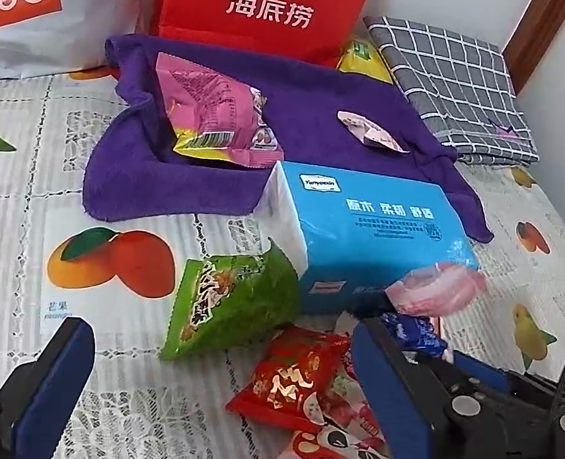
Distance of the purple towel near (310, 128) from the lens? (in inches)
Answer:
roughly 16.5 inches
i need the depth for the spot at pixel (436, 283)
(in inches)
Answer:
roughly 9.7 inches
In this photo, does the pink snack pack near (211, 108) lie less than 5 inches from the point the shot was taken from?
Answer:
no
i need the depth for the folded grey checked cloth near (456, 88)
(in inches)
Answer:
roughly 22.5 inches
need distance the small pale wrapper near (370, 131) to the folded grey checked cloth near (456, 88)
(in inches)
Answer:
roughly 10.3 inches
Seen from the camera, which is farther off, the green packet near (231, 307) or the small pale wrapper near (370, 131)?
Answer:
the small pale wrapper
The pink snack pack near (211, 108) is how far from the purple towel near (310, 128)? (in inches)
Answer:
roughly 5.8 inches
Between the green packet near (231, 307) and the spot at pixel (44, 247), how far is it? (in inches)
Answer:
roughly 5.1 inches
